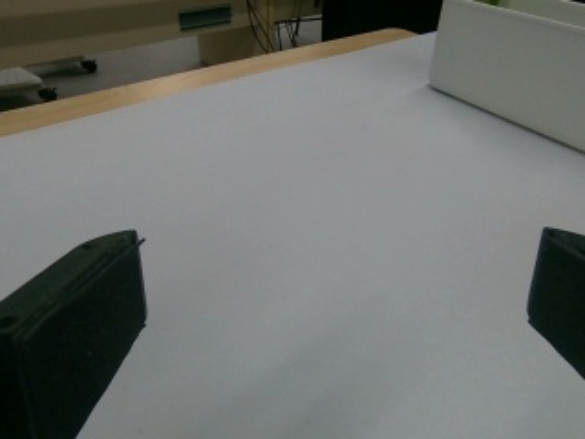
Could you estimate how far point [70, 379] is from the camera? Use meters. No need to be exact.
0.07 m.

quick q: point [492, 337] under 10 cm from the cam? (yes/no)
No.

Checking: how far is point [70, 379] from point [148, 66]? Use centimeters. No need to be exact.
221 cm.

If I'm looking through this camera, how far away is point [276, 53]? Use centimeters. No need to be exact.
56 cm.

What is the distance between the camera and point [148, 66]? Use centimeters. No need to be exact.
201 cm.

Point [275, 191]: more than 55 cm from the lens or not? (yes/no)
No.

